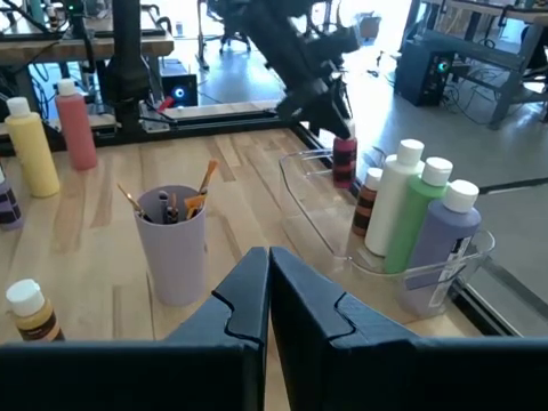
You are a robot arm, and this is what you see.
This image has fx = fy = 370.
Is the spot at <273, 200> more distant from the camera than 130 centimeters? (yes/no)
No.
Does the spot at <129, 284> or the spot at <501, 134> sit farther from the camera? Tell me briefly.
The spot at <501, 134> is more distant.
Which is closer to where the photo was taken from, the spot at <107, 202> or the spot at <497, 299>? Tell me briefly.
It's the spot at <107, 202>.
